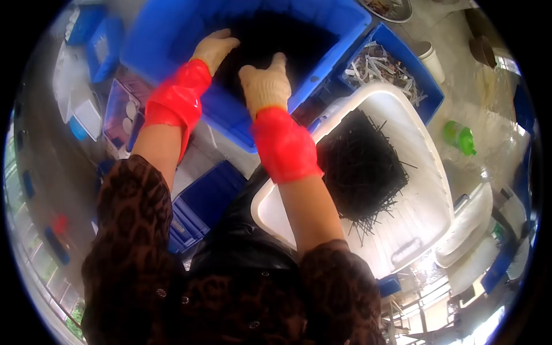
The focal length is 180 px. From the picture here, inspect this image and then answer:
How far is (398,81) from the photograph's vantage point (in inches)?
26.07

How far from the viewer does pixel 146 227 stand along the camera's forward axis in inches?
6.39

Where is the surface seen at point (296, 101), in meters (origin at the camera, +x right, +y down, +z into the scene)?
(0.045, -0.145, 0.308)

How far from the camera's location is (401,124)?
407 mm

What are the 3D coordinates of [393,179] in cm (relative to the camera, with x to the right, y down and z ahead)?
(62.2, 0.0, 75.7)

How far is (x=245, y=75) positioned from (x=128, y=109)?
4.578 ft

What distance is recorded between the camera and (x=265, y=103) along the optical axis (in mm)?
247

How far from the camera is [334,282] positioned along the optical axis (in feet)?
0.578

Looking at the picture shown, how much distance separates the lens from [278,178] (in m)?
0.275

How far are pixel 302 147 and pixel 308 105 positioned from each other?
0.766 m

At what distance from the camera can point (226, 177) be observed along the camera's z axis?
1.000 metres

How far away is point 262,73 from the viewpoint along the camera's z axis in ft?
0.835

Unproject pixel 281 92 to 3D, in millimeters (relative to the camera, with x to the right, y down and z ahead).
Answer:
(14, -141, 265)

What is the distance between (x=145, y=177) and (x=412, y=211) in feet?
3.204

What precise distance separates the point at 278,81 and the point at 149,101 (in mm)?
230

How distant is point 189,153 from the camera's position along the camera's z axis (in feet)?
3.966

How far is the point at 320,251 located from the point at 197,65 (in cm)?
38.1
